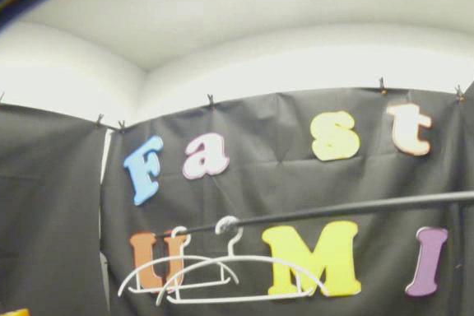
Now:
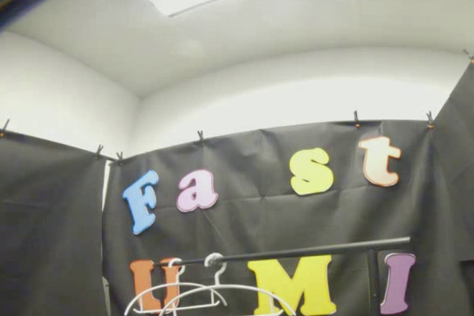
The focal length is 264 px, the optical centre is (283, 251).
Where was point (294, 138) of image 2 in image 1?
[315, 102]
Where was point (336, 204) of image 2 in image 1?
[362, 172]
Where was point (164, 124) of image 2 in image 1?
[170, 90]
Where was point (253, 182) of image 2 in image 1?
[270, 146]
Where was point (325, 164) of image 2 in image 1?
[350, 129]
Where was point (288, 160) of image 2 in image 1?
[309, 124]
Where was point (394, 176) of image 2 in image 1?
[425, 145]
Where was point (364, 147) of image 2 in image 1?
[392, 114]
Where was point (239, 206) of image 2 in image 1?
[252, 172]
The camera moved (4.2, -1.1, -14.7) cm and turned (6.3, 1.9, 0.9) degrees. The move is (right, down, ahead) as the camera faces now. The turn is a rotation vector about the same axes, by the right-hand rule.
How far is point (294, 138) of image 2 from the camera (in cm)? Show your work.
Match in image 1: (315, 102)
Lens distortion: too large to triangulate
Estimated depth ≈ 120.6 cm
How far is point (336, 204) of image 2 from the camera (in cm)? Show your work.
Match in image 1: (362, 172)
Lens distortion: too large to triangulate
Estimated depth ≈ 116.6 cm
